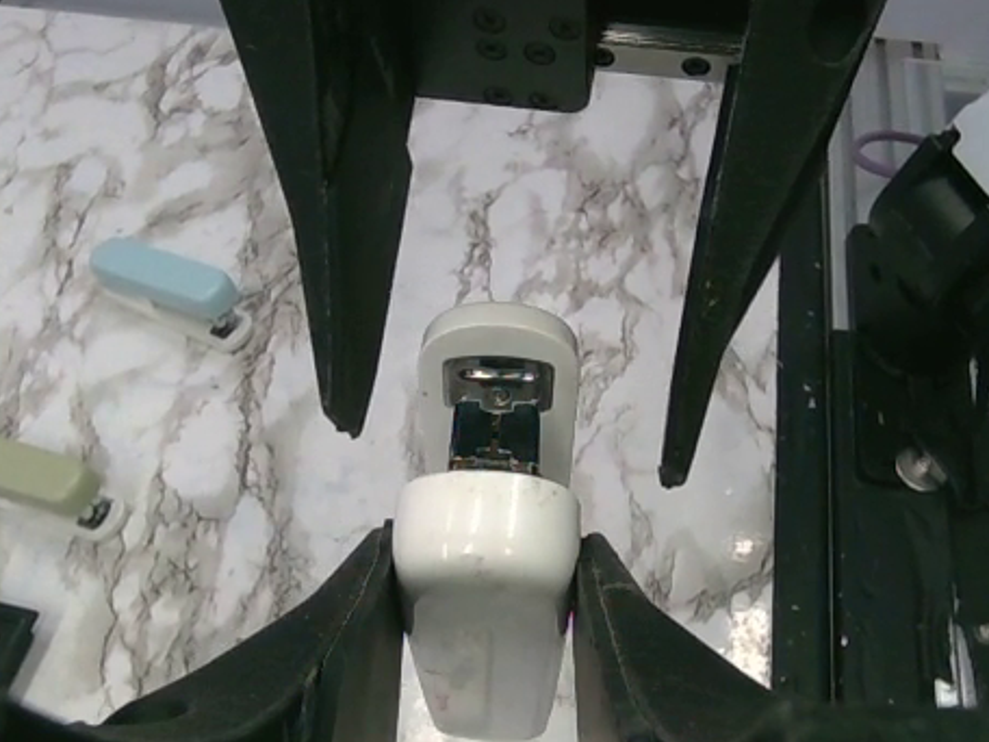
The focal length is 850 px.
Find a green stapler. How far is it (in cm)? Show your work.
Position in the image: (16, 474)
Edges: (16, 506), (39, 449)
Size in the image = √((39 − 16)² + (506 − 449)²) = 61 px
Actual size ≈ 3.1 cm
Distance = focal length × actual size / size in the image = 850 × 3.1 / 61 = 43.2 cm
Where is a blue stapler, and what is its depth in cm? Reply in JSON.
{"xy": [163, 285], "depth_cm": 50.1}
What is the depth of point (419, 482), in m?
0.127
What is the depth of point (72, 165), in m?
0.614
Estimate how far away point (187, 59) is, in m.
0.675
